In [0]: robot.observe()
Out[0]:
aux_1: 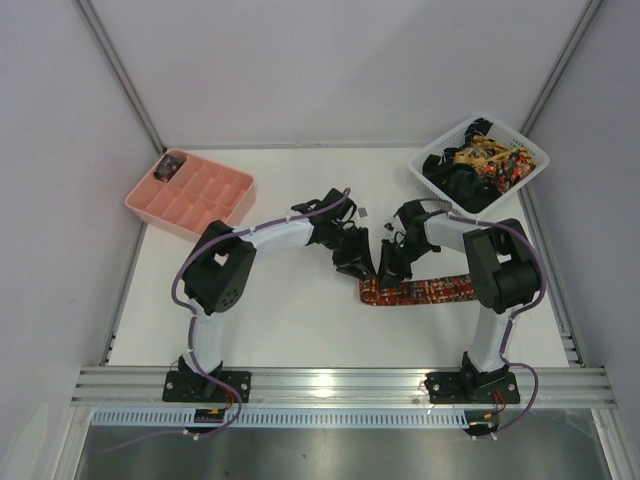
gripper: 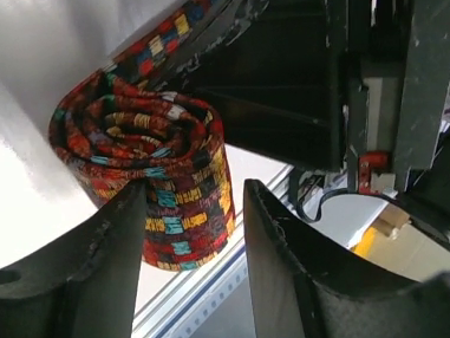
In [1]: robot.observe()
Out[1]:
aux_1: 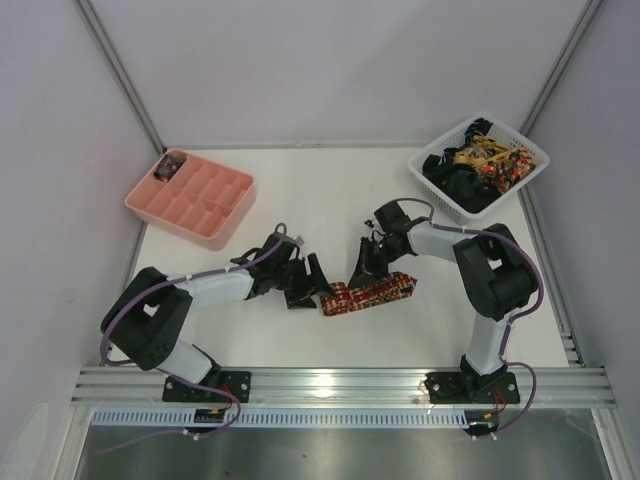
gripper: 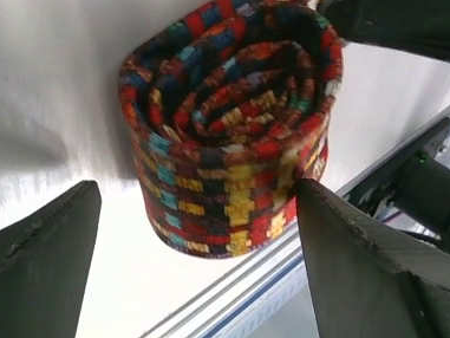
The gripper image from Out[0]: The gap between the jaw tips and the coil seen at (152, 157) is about 1.6 cm.
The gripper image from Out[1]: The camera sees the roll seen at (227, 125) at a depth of 15.6 cm.
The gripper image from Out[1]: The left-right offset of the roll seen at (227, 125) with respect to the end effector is 1.3 cm right.
